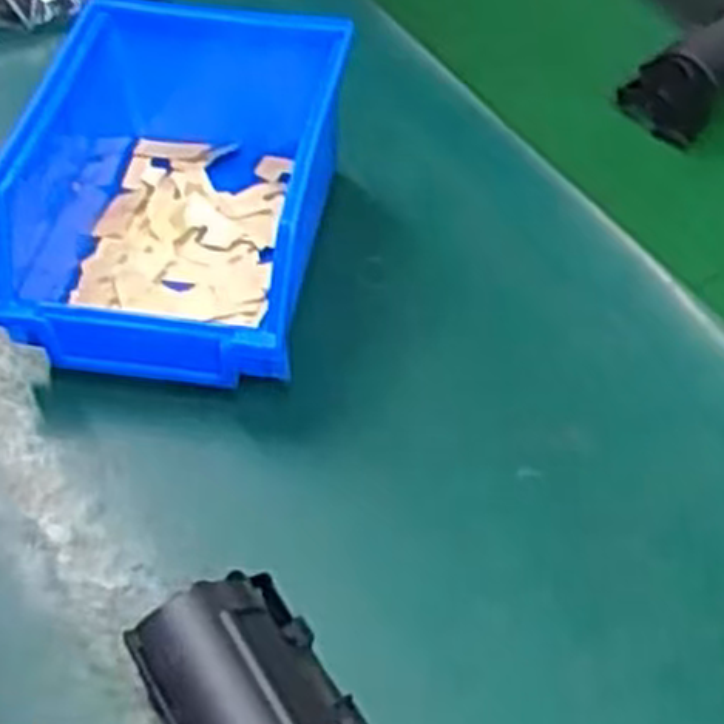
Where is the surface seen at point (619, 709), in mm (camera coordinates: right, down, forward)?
(80, 108, 374)

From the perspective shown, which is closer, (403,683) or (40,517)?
(403,683)

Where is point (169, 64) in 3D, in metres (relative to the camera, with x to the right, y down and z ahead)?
(-0.078, -0.121, 0.491)

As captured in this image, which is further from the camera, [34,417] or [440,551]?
[34,417]

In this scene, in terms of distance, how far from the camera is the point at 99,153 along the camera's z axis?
1.710ft

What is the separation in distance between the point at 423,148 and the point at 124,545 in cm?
22.2

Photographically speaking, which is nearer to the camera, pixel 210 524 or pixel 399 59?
pixel 210 524

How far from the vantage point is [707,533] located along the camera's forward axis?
0.408 meters

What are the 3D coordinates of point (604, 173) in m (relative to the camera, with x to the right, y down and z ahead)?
(0.112, -0.087, 0.545)

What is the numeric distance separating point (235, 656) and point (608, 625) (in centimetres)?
12.5

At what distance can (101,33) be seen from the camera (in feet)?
1.589

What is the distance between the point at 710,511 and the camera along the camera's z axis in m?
0.413

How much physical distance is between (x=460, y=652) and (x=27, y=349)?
0.656ft

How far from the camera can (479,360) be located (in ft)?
1.495

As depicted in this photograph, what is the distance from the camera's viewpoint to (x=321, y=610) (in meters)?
0.399

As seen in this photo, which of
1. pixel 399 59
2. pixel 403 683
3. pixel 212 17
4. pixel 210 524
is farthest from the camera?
pixel 399 59

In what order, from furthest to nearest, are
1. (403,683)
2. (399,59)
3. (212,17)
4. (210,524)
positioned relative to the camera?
(399,59) → (212,17) → (210,524) → (403,683)

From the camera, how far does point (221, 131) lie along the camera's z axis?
517 mm

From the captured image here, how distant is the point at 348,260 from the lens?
49.4cm

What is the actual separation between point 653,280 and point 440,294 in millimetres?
85

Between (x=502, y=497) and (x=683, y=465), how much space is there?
0.218ft

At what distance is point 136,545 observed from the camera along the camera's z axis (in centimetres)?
41.8

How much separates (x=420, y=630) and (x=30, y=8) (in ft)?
1.180
